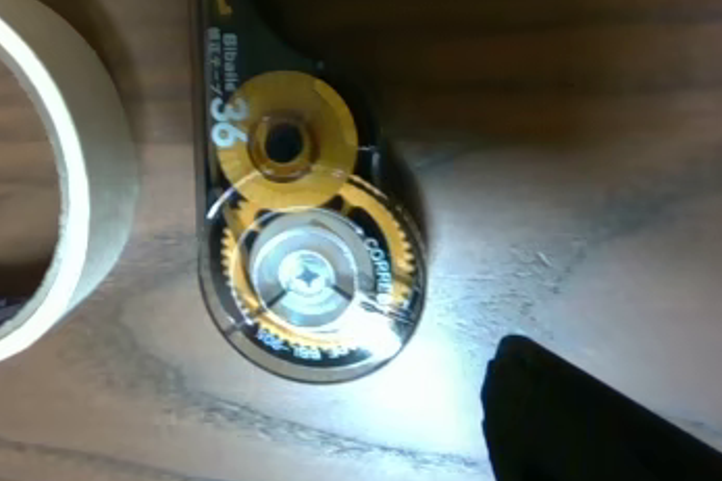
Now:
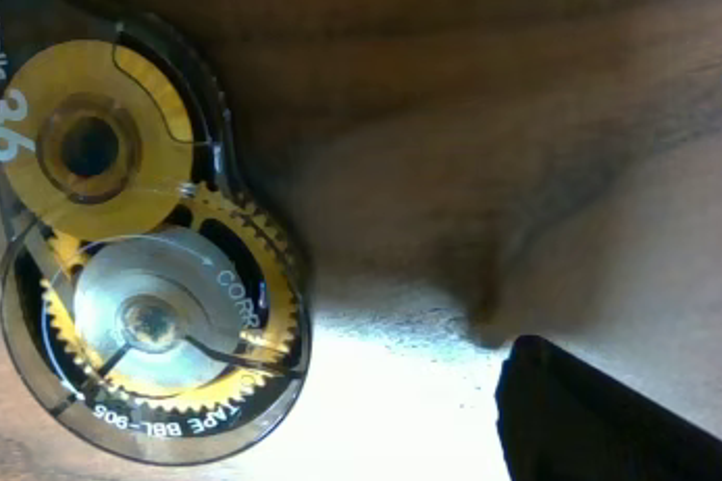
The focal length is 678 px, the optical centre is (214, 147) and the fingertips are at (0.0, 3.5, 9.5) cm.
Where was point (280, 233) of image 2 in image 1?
[409, 220]
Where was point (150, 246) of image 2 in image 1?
[315, 219]
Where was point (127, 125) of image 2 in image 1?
[313, 131]
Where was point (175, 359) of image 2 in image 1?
[322, 302]
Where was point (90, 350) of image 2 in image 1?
[257, 292]
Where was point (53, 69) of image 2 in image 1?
[266, 88]
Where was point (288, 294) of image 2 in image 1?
[408, 267]
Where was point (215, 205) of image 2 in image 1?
[366, 194]
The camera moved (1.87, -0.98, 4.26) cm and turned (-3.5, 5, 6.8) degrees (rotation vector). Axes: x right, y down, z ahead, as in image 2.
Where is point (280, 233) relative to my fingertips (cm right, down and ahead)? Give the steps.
In image 1: (409, 220)
Lens distortion: small
Without the rotation = (409, 220) rotated by (3.5, -5, -6.8) degrees = (350, 158)
Parallax in y = 158 - 233 = -75 px
Pixels from centre = 158 - 147 = 11 px
Depth = (focal length * move down - pixels from centre * move ahead) / parallax = (678 * (-0.98) - 11 * 4.26) / (-75) = (-664.44 - 46.86) / (-75) = -711.3 / (-75) = 9.5 cm
Right of the camera = (x - centre x) * depth / focal length = (280 - 214) * 9.5 / 678 = 0.9 cm
Down from the camera = (y - centre y) * depth / focal length = (233 - 147) * 9.5 / 678 = 1.2 cm
From the fingertips = (right, down, depth) - fingertips = (0.9, 1.2, 9.5) - (0.0, 3.5, 9.5) = (0.9, -2.3, 0.0) cm
Between the fingers? no
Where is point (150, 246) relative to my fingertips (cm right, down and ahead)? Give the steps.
In image 1: (315, 219)
Lens distortion: small
Without the rotation = (315, 219) rotated by (3.5, -5, -6.8) degrees = (260, 168)
Parallax in x = 260 - 150 = 110 px
Pixels from centre = 260 - 214 = 46 px
Depth = (focal length * move right - pixels from centre * move ahead) / parallax = (678 * 1.87 - 46 * 4.26) / 110 = (1267.86 - 195.96) / 110 = 1071.9 / 110 = 9.7 cm
Right of the camera = (x - centre x) * depth / focal length = (150 - 214) * 9.7 / 678 = -0.9 cm
Down from the camera = (y - centre y) * depth / focal length = (246 - 147) * 9.7 / 678 = 1.4 cm
From the fingertips = (right, down, depth) - fingertips = (-0.9, 1.4, 9.7) - (0.0, 3.5, 9.5) = (-0.9, -2.1, 0.2) cm
Between the fingers? maybe
